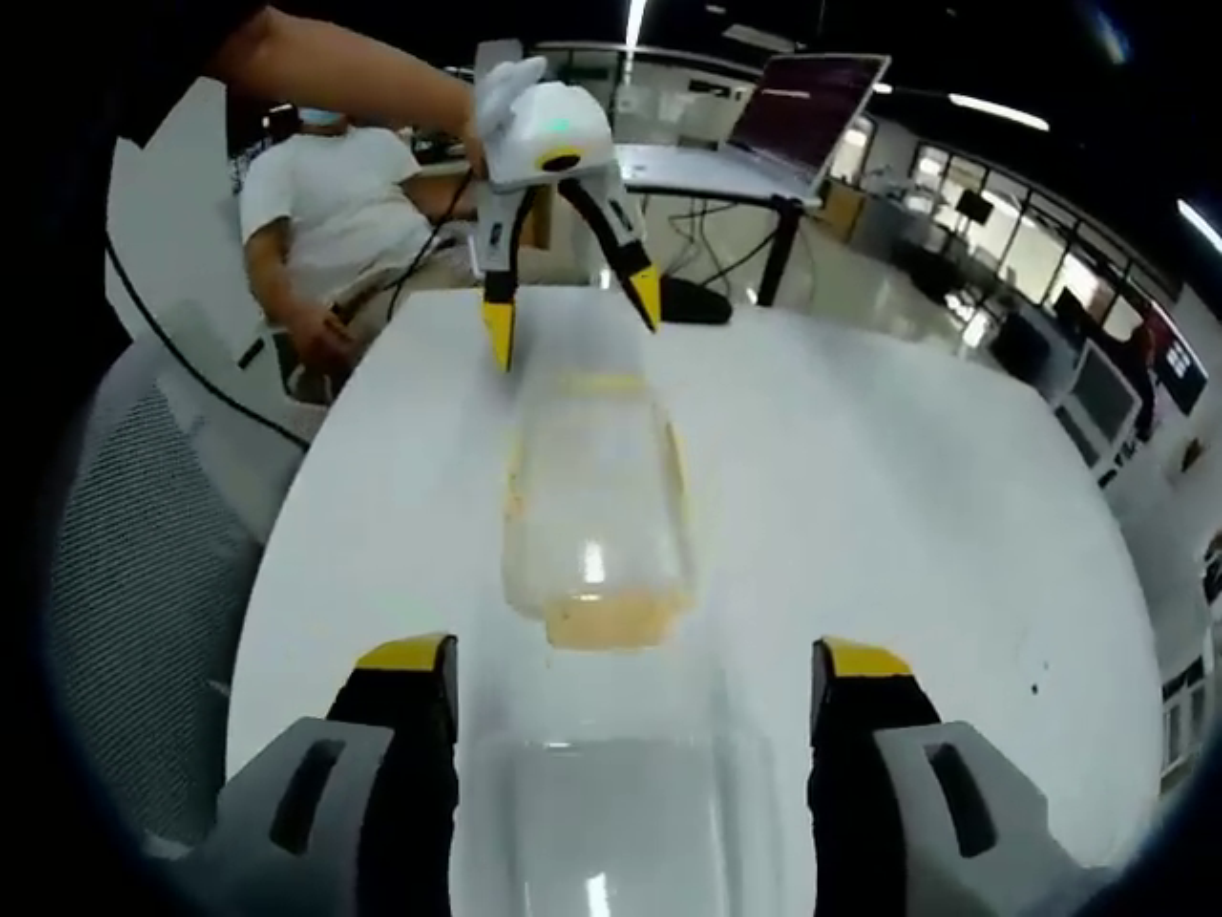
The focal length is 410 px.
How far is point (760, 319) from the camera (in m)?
0.438
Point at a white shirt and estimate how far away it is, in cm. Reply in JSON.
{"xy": [354, 220], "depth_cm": 55.5}
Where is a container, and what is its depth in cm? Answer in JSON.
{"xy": [596, 507], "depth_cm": 24.8}
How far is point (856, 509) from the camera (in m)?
0.267
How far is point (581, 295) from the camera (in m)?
0.429
